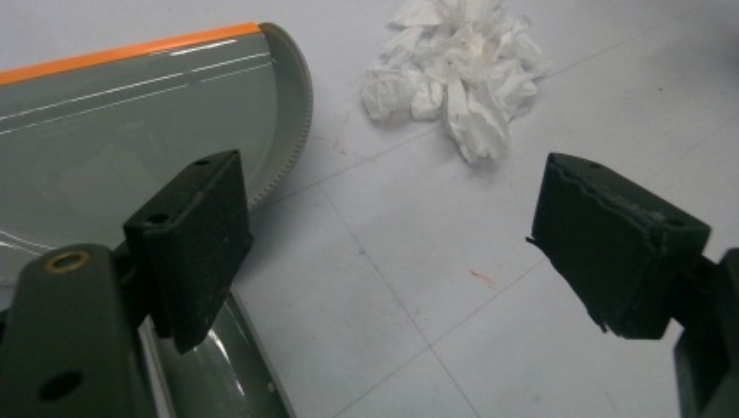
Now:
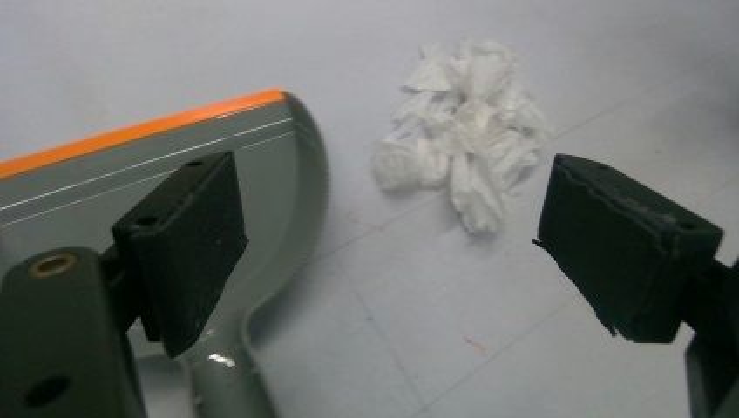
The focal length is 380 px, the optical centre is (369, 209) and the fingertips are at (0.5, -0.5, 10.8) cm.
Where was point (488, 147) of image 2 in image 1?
[486, 71]
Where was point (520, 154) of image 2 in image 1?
[519, 80]
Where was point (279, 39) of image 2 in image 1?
out of view
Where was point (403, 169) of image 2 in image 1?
[393, 97]
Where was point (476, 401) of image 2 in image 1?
[487, 337]
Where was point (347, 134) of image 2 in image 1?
[331, 68]
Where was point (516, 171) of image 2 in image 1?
[516, 101]
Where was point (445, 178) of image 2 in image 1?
[439, 108]
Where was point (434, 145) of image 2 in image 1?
[427, 74]
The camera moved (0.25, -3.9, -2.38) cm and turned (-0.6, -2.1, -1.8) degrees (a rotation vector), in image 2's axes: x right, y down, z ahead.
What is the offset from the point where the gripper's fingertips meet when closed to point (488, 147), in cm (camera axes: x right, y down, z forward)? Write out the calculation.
Match in image 1: (486, 71)
Lens distortion: small
Corrected for the turn = (486, 71) rotated by (0.6, 2.1, 1.8) degrees = (506, 69)
Disparity in y = 69 - 147 = -78 px
Pixels from centre = 69 - 209 = -140 px
Depth = (focal length × move down - pixels from centre × move ahead) / disparity = (380 × (-3.9) - (-140) × (-2.38)) / (-78) = (-1482 - 333.2) / (-78) = -1815.2 / (-78) = 23.3 cm
Right of the camera = (x - centre x) × depth / focal length = (488 - 369) × 23.3 / 380 = 7.3 cm
Down from the camera = (y - centre y) × depth / focal length = (147 - 209) × 23.3 / 380 = -3.8 cm
From the fingertips = (right, down, depth) - fingertips = (7.3, -3.8, 23.3) - (0.5, -0.5, 10.8) = (6.8, -3.3, 12.5) cm
Between the fingers? no
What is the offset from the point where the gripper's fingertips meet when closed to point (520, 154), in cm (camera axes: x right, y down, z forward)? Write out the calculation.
Match in image 1: (519, 80)
Lens distortion: small
Corrected for the turn = (519, 80) rotated by (0.6, 2.1, 1.8) degrees = (540, 79)
Disparity in y = 79 - 154 = -75 px
Pixels from centre = 79 - 209 = -130 px
Depth = (focal length × move down - pixels from centre × move ahead) / disparity = (380 × (-3.9) - (-130) × (-2.38)) / (-75) = (-1482 - 309.4) / (-75) = -1791.4 / (-75) = 23.9 cm
Right of the camera = (x - centre x) × depth / focal length = (520 - 369) × 23.9 / 380 = 9.5 cm
Down from the camera = (y - centre y) × depth / focal length = (154 - 209) × 23.9 / 380 = -3.5 cm
From the fingertips = (right, down, depth) - fingertips = (9.5, -3.5, 23.9) - (0.5, -0.5, 10.8) = (9.0, -3.0, 13.1) cm
Between the fingers? no
